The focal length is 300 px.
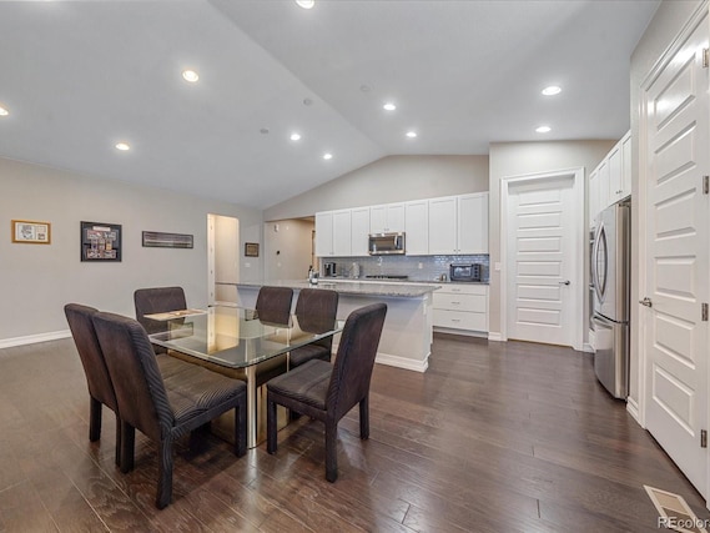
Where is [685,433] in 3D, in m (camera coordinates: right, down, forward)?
(1.77, 0.90, 1.70)

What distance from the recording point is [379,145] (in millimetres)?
5165

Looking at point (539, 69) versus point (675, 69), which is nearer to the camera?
point (675, 69)

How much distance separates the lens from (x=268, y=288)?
3156mm

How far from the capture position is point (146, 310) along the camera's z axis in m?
2.75

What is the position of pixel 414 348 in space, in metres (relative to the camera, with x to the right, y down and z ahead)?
(0.62, 0.87, 3.16)

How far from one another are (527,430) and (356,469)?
1.27m

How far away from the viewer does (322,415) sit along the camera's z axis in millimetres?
1551

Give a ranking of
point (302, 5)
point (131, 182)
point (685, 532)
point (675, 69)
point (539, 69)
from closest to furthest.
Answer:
point (685, 532) → point (675, 69) → point (302, 5) → point (539, 69) → point (131, 182)

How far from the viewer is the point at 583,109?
321 centimetres

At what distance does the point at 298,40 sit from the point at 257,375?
2811 mm

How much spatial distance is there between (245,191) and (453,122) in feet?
14.2

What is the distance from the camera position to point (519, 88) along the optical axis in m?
2.96

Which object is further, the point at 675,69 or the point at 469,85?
the point at 469,85

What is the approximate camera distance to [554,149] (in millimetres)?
4092

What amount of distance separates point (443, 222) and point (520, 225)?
113cm

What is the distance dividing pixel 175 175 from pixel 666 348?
20.6 feet

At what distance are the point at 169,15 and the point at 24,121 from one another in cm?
241

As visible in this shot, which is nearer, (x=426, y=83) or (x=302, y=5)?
(x=302, y=5)

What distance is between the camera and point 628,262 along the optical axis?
97.2 inches

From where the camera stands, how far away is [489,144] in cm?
444

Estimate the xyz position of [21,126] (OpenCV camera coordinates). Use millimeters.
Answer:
(-3867, -1618, 3202)

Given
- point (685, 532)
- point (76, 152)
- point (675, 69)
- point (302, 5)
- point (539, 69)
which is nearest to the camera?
point (685, 532)
